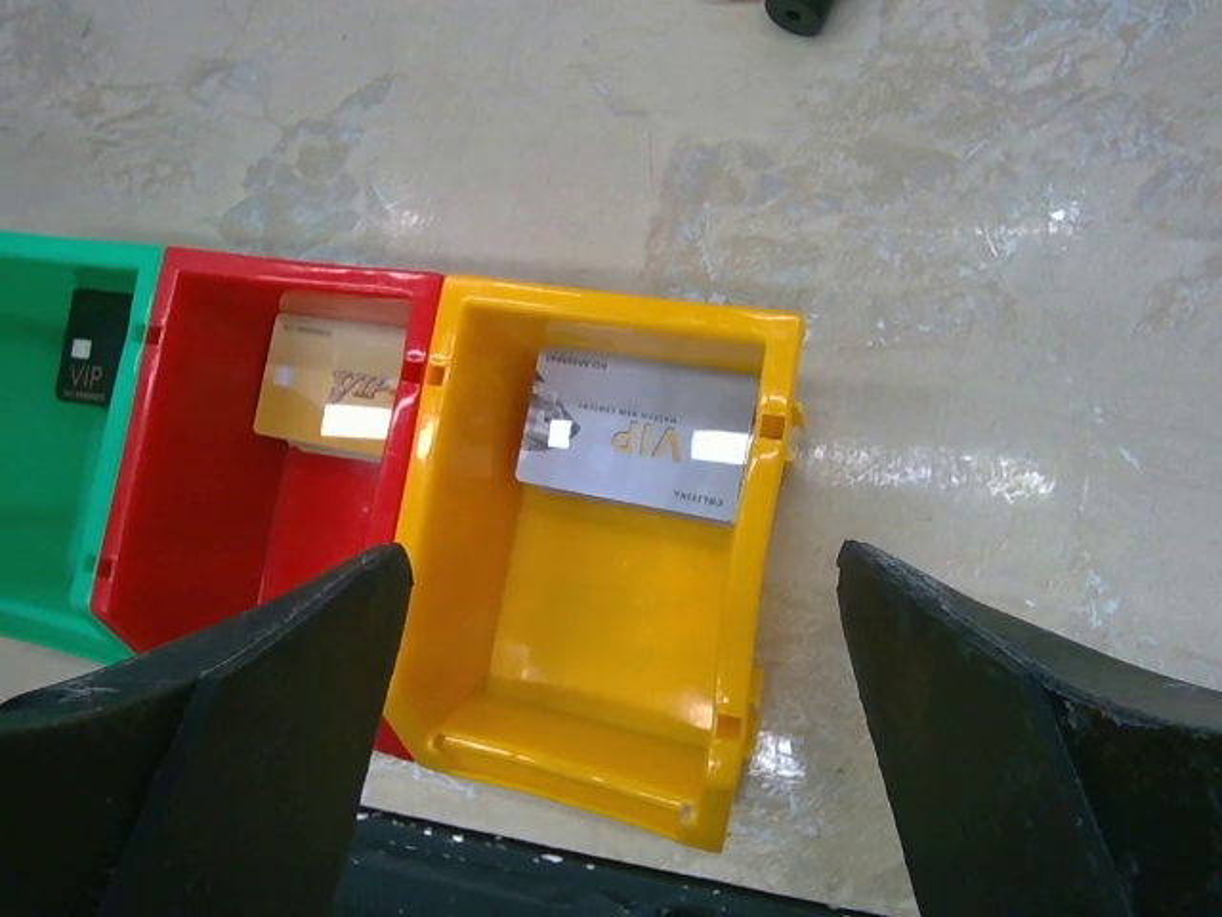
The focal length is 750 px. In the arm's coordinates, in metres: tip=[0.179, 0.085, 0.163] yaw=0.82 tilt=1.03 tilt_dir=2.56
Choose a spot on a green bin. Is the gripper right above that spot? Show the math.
Green bin: pixel (62, 447)
Going straight down, the gripper lands at: (729, 565)
Gap right in the image: about -0.321 m
Gap up in the image: about 0.055 m
Image right, in the arm's axes = (cos(yaw), sin(yaw)) = (cos(0.82), sin(0.82)) = (0.682, 0.731)
Image up, in the arm's axes = (-sin(yaw), cos(yaw)) = (-0.731, 0.682)
Move = gap right * image right + gap up * image up = -0.321 * (0.682, 0.731) + 0.055 * (-0.731, 0.682) = (-0.259, -0.197) m
Goal = tip + move = (0.179, 0.085) + (-0.259, -0.197) = (-0.080, -0.112) m
Length of the move = sqrt((-0.259)^2 + (-0.197)^2) = 0.325 m
Lined up (within 0.02 m)? 0.325 >= 0.02, so no
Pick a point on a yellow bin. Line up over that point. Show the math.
Yellow bin: pixel (575, 669)
Going straight down, the gripper lands at: (729, 565)
Gap right in the image: about -0.063 m
Gap up in the image: about -0.042 m
Image right, in the arm's axes = (cos(yaw), sin(yaw)) = (cos(0.82), sin(0.82)) = (0.682, 0.731)
Image up, in the arm's axes = (-sin(yaw), cos(yaw)) = (-0.731, 0.682)
Move = gap right * image right + gap up * image up = -0.063 * (0.682, 0.731) + (-0.042) * (-0.731, 0.682) = (-0.012, -0.075) m
Goal = tip + move = (0.179, 0.085) + (-0.012, -0.075) = (0.167, 0.010) m
Length of the move = sqrt((-0.012)^2 + (-0.075)^2) = 0.076 m
Lined up to begin with (within 0.02 m)? 0.076 >= 0.02, so no
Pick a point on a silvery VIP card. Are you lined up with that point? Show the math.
Silvery VIP card: pixel (652, 434)
Going straight down, the gripper lands at: (729, 565)
Gap right in the image: about -0.022 m
Gap up in the image: about 0.047 m
Image right, in the arm's axes = (cos(yaw), sin(yaw)) = (cos(0.82), sin(0.82)) = (0.682, 0.731)
Image up, in the arm's axes = (-sin(yaw), cos(yaw)) = (-0.731, 0.682)
Move = gap right * image right + gap up * image up = -0.022 * (0.682, 0.731) + 0.047 * (-0.731, 0.682) = (-0.049, 0.016) m
Goal = tip + move = (0.179, 0.085) + (-0.049, 0.016) = (0.130, 0.101) m
Length of the move = sqrt((-0.049)^2 + 0.016^2) = 0.052 m
Lined up (within 0.02 m)? 0.052 >= 0.02, so no
